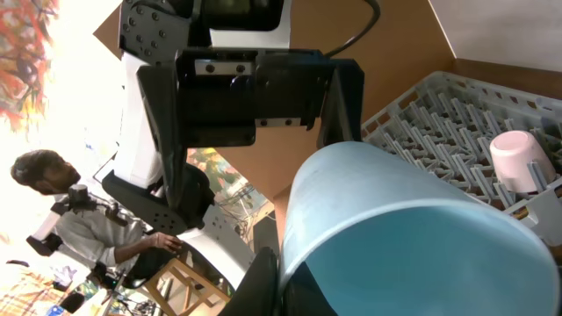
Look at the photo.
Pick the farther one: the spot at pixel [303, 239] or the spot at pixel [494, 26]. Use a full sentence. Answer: Of the spot at pixel [303, 239] and the spot at pixel [494, 26], the more remote from the camera is the spot at pixel [494, 26].
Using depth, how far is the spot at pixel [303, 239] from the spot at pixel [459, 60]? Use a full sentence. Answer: In the real scene, the spot at pixel [303, 239] and the spot at pixel [459, 60] are separated by 110 cm, point to point.
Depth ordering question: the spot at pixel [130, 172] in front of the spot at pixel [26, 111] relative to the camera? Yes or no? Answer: yes
